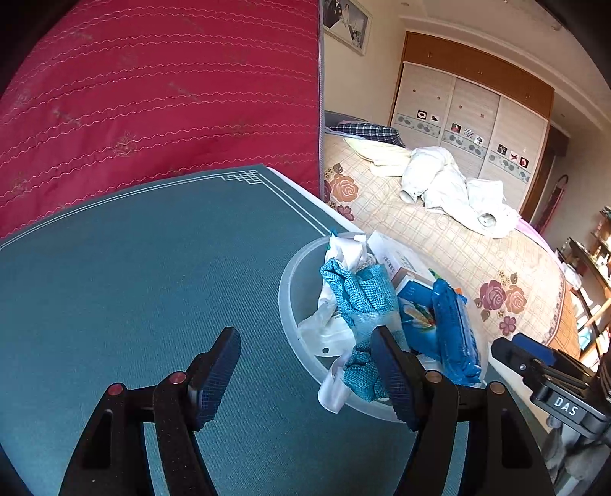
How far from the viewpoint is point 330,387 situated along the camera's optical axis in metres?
0.12

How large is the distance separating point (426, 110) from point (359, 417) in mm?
3697

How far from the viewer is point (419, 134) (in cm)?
272.2

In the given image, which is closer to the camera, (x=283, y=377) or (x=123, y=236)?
(x=283, y=377)

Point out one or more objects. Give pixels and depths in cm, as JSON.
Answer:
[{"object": "translucent plastic bowl", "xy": [291, 305], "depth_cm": 18.6}, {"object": "wardrobe", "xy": [477, 126], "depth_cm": 213.1}, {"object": "teal cloth pouch", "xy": [363, 293], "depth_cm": 15.5}, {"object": "red quilted mattress", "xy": [152, 95], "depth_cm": 35.4}, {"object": "teal mat", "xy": [152, 267], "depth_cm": 22.7}, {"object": "blue snack packet", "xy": [454, 327], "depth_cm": 15.8}]

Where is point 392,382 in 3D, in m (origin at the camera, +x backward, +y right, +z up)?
(-0.082, 0.034, -0.046)

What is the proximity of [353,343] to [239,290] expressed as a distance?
0.12 meters

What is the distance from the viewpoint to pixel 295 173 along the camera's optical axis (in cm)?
72.0

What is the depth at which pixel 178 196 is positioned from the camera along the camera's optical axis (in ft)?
1.14

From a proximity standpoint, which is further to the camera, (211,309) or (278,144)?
(278,144)

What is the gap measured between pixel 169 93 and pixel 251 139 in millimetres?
275

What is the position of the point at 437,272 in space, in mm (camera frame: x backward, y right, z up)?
(-267, 165, -4)

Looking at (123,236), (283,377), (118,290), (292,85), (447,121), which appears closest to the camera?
(283,377)

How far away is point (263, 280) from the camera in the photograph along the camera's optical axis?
0.809ft

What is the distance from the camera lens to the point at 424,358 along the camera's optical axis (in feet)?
0.55

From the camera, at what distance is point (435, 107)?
235.9cm

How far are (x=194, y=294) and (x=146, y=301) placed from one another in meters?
0.05

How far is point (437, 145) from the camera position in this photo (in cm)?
263.8
